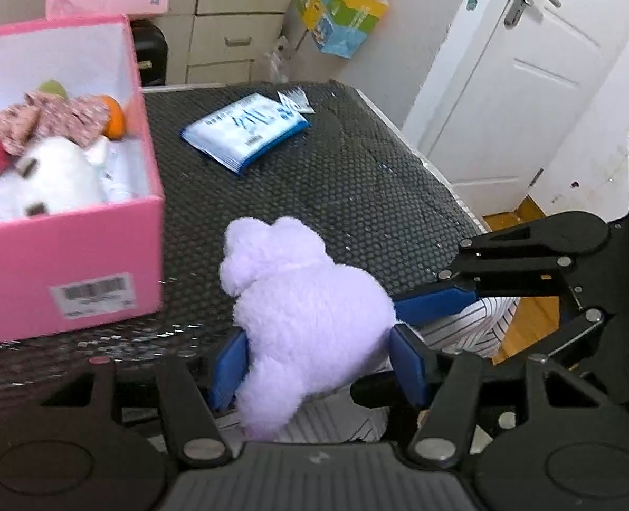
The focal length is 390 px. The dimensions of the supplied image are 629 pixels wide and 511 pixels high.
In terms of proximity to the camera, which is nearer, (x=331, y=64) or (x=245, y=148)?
(x=245, y=148)

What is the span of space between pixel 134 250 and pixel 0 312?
96 millimetres

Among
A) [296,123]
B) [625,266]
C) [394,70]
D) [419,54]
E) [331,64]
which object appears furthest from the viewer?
[331,64]

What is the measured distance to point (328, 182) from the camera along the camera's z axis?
1.317ft

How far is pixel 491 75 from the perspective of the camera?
909 mm

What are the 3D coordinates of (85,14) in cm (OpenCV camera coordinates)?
(-53.9, -55.8, 67.8)

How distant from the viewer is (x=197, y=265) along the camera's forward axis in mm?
294

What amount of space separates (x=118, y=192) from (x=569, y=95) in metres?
1.48

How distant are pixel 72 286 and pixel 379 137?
0.41 meters

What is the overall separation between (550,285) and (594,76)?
4.929 feet

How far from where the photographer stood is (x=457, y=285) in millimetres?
195

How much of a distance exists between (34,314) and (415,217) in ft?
1.16

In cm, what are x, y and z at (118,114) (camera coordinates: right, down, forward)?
(-18.7, -13.3, 32.6)

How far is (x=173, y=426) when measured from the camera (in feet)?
0.22

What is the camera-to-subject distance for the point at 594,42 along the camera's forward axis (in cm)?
95.1

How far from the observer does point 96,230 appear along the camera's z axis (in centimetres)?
17.1

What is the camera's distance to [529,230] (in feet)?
0.67

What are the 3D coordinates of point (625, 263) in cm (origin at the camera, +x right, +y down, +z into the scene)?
(15.7, 0.6, 15.3)

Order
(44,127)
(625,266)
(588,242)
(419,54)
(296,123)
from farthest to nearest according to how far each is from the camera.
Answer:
1. (419,54)
2. (296,123)
3. (44,127)
4. (588,242)
5. (625,266)

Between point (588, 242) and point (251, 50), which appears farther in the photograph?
point (251, 50)

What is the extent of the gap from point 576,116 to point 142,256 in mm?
1678

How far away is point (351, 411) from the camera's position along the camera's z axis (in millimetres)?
253

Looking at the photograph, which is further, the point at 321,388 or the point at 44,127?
the point at 44,127
